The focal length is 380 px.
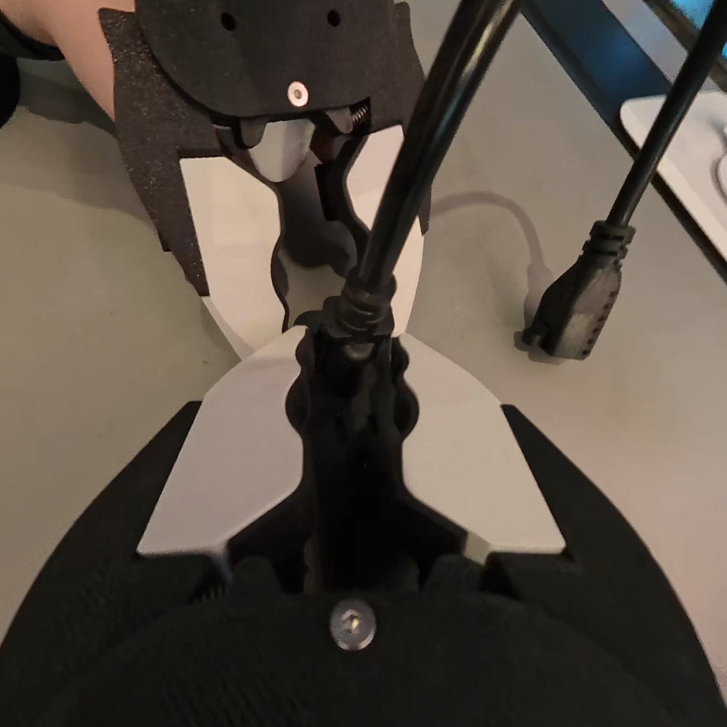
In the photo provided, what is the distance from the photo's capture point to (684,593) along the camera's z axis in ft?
0.59

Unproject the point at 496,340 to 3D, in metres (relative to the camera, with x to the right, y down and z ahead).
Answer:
(0.070, -0.012, 0.204)

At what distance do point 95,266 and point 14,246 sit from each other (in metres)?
0.03

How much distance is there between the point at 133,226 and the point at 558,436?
0.748 ft

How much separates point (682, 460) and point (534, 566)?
0.20 meters

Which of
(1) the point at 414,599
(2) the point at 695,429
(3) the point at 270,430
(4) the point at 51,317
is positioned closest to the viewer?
(1) the point at 414,599

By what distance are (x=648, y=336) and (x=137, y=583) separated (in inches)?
10.65

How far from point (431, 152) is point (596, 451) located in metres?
0.18

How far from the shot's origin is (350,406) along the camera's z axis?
0.14 m

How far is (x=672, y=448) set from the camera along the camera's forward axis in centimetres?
20.6

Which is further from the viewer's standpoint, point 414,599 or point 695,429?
point 695,429

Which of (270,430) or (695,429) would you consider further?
(695,429)

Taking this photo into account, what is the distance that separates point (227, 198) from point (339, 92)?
0.154ft

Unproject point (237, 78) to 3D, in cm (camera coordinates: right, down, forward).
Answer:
(-3.4, -7.8, 10.3)

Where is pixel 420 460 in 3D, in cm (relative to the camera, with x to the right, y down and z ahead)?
(1.2, 2.0, 7.9)

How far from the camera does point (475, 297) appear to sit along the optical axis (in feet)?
0.69

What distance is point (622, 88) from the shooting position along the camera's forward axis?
1.065 ft

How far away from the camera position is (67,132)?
0.609 ft

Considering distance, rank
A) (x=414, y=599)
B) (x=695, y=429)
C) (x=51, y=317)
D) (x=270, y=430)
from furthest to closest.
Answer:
(x=695, y=429)
(x=51, y=317)
(x=270, y=430)
(x=414, y=599)

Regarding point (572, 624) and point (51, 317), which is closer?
point (572, 624)

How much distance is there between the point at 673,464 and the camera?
202mm

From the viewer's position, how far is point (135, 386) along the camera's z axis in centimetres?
15.3

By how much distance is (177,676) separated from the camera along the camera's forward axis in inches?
1.81
